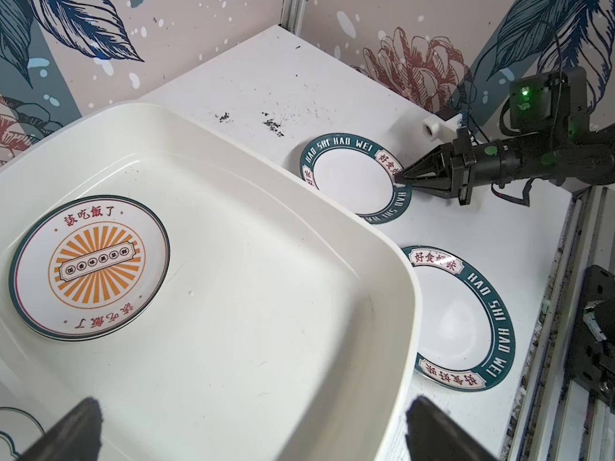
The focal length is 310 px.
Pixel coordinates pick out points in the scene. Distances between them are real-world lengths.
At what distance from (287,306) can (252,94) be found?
1.343ft

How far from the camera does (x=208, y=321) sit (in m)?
0.364

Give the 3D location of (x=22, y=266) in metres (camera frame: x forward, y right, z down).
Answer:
(0.318, -0.337, 0.040)

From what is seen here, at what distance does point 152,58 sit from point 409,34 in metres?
0.523

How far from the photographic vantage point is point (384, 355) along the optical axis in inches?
14.04

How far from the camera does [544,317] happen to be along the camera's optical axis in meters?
0.517

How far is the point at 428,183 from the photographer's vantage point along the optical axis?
519mm

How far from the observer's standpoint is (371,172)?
56.7 centimetres

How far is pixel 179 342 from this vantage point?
34.3 cm

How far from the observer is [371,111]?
2.183ft

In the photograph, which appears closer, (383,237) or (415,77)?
(383,237)

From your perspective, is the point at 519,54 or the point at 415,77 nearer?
the point at 519,54

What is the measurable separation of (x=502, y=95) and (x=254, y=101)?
0.482 meters

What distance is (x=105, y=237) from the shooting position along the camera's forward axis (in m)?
0.368

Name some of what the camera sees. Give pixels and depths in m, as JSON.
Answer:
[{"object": "plastic bin", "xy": [408, 297], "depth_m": 0.362}]

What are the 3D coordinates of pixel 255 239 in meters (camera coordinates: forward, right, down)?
(0.438, -0.076, 0.012)

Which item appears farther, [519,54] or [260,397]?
[519,54]

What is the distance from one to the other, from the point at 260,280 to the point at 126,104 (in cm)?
29.0
